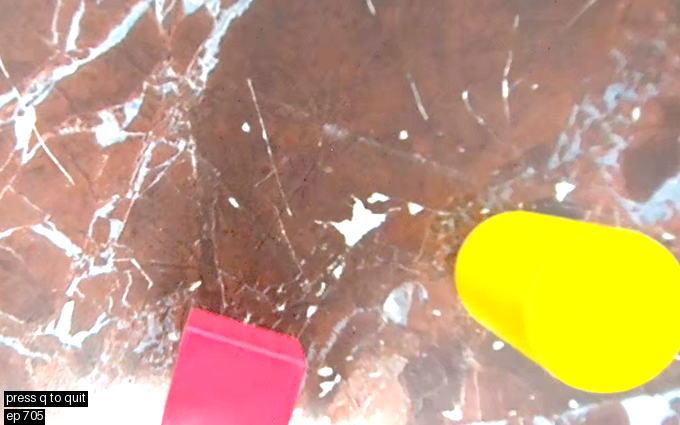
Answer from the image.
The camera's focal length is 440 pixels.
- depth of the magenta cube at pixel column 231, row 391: 105 millimetres
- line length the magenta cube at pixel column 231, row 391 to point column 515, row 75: 102 millimetres
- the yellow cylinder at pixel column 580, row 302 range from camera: 103 millimetres
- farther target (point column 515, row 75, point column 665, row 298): Point column 515, row 75
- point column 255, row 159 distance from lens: 116 millimetres
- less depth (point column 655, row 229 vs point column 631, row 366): Point column 631, row 366
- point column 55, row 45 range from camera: 101 millimetres
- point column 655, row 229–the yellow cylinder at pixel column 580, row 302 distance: 51 millimetres
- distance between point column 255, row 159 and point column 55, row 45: 60 millimetres
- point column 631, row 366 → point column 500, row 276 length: 26 millimetres
